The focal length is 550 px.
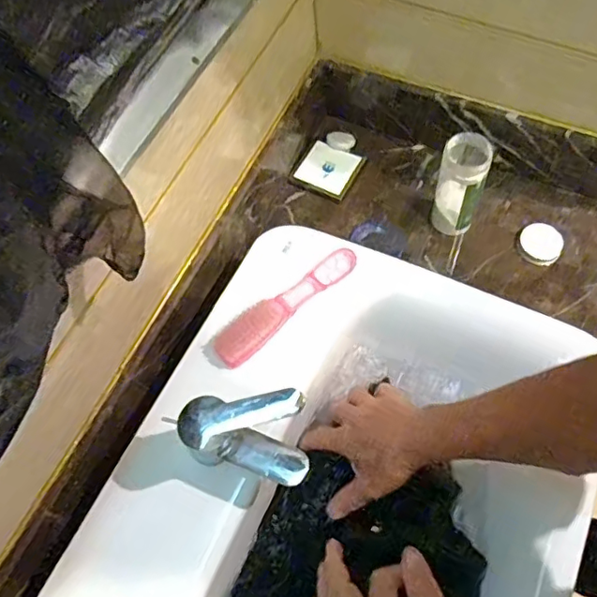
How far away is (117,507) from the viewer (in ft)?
1.876

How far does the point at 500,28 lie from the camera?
64.2 centimetres

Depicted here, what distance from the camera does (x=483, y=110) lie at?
2.451 feet

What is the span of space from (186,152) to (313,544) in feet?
1.472

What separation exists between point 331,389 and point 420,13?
476 mm

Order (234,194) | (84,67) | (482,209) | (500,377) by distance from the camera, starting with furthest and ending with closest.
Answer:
(482,209)
(234,194)
(500,377)
(84,67)

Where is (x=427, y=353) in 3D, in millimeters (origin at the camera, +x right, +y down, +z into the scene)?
(157, 67, 656)

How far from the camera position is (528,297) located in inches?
29.08

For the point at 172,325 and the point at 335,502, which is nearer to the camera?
the point at 335,502

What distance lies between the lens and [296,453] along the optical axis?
1.685 feet

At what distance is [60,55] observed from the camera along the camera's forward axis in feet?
1.252

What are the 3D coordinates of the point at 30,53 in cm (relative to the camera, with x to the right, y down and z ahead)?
(-17.2, -15.8, 37.1)

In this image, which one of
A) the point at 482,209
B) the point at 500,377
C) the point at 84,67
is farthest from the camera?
the point at 482,209

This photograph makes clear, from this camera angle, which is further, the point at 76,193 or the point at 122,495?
the point at 122,495

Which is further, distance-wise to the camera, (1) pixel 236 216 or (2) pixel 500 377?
(1) pixel 236 216

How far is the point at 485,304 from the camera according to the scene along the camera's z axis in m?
0.628

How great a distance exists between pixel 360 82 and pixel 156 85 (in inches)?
15.48

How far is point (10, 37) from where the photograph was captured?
362 millimetres

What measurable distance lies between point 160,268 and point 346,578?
36.8 cm

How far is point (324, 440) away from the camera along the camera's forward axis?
611 mm

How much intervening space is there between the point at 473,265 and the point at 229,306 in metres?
0.352

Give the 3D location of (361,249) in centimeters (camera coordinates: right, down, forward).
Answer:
(7.6, -5.8, 65.7)

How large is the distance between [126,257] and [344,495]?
0.326 metres
